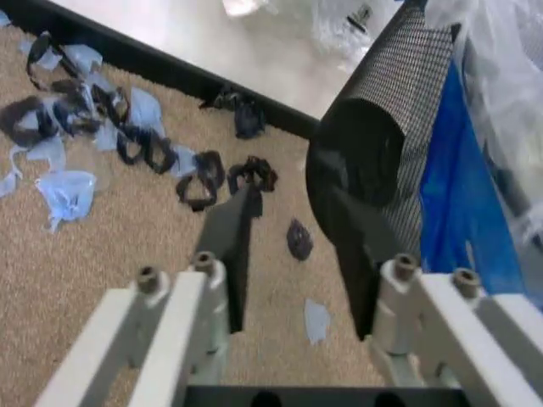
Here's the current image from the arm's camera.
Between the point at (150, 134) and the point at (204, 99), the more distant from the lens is the point at (204, 99).
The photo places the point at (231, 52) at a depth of 47.1 centimetres.
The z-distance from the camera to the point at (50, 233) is 33.1 centimetres.
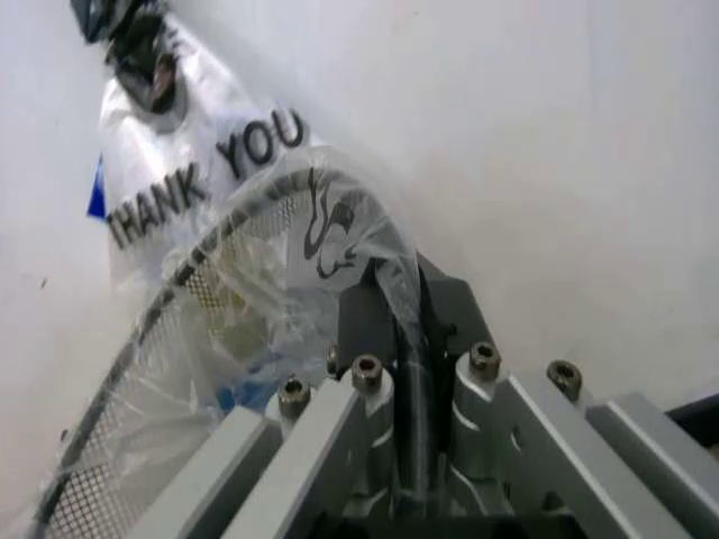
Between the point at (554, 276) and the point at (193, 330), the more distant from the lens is the point at (554, 276).
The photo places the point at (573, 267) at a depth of 40.2 centimetres.
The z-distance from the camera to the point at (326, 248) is 14.4 centimetres.
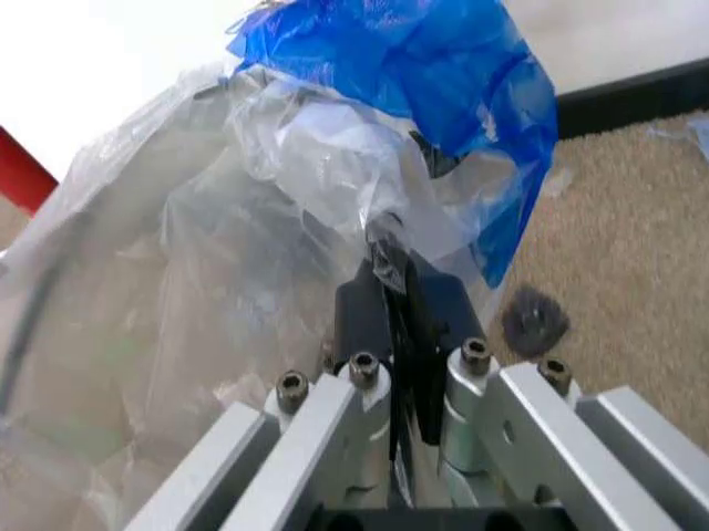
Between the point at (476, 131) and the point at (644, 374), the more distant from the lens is the point at (644, 374).
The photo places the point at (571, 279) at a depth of 38.0 centimetres.
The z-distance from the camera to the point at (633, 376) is 31.9 centimetres.
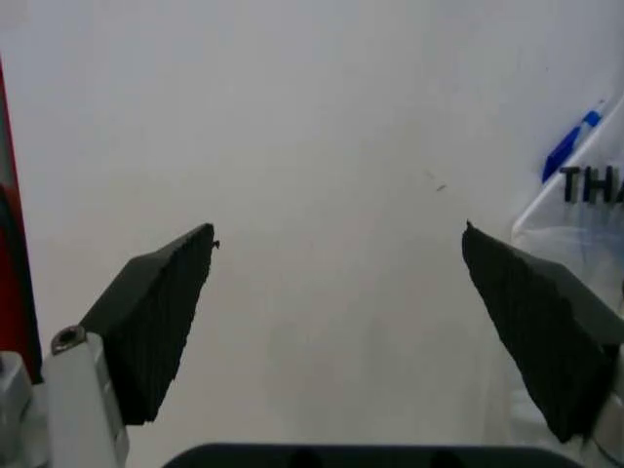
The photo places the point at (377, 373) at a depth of 41.9 centimetres.
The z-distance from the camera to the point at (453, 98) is 36.1 centimetres.
